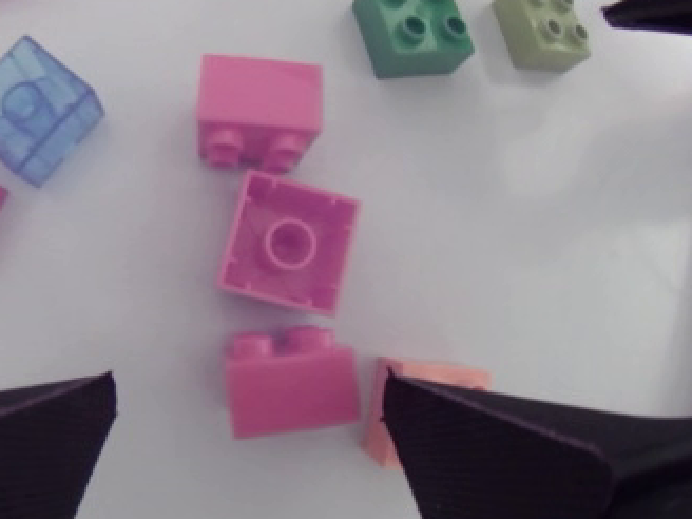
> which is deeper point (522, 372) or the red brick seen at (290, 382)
point (522, 372)
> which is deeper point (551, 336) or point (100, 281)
point (551, 336)
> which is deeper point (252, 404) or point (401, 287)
point (401, 287)
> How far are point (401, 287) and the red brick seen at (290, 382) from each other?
approximately 5.9 cm
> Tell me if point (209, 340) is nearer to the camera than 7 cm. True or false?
false
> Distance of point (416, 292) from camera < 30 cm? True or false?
true
